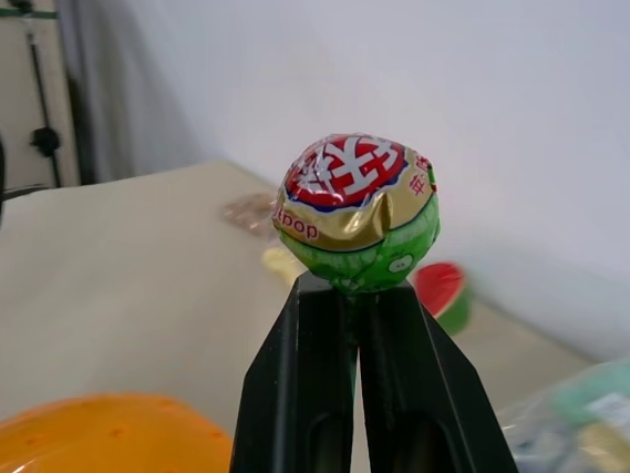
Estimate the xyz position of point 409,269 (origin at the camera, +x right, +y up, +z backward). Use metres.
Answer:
(0.016, -0.006, -0.074)

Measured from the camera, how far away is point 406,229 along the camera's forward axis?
6.9cm

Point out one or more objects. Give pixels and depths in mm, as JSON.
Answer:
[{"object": "green lollipop", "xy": [358, 213], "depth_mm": 67}]

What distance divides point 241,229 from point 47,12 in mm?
640

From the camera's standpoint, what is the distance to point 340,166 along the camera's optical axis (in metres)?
0.071

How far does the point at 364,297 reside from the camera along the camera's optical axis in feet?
0.248

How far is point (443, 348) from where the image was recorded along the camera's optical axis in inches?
2.61

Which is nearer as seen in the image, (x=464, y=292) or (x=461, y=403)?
(x=461, y=403)

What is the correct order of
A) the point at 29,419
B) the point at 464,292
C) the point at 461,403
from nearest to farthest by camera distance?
the point at 461,403
the point at 29,419
the point at 464,292

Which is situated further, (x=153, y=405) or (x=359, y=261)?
(x=153, y=405)

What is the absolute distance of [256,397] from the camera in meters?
0.062

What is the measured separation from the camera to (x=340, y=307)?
72 millimetres

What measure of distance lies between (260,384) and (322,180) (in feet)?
0.107

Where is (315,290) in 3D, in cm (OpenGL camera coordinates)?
(0.0, -0.9, -7.5)

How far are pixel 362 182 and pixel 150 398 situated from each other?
177mm

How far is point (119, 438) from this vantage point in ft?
0.585

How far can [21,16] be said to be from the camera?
854 mm
